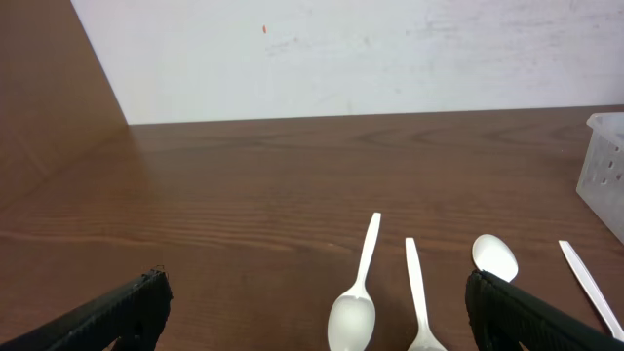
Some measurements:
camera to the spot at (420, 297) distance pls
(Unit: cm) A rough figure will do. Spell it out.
Twenty-seven centimetres

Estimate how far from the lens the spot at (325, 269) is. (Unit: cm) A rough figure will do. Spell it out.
Thirty-one centimetres

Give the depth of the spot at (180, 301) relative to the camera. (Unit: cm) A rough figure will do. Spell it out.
Thirty centimetres

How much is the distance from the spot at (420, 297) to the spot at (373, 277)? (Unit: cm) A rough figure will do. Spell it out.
Five centimetres

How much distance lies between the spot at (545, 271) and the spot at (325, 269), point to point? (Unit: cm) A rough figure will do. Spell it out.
Twenty centimetres

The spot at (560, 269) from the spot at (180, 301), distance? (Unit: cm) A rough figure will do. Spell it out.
Thirty-five centimetres

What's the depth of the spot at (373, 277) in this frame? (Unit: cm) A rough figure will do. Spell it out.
Thirty centimetres

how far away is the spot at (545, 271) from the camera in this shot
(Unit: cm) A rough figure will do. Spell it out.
Twenty-eight centimetres

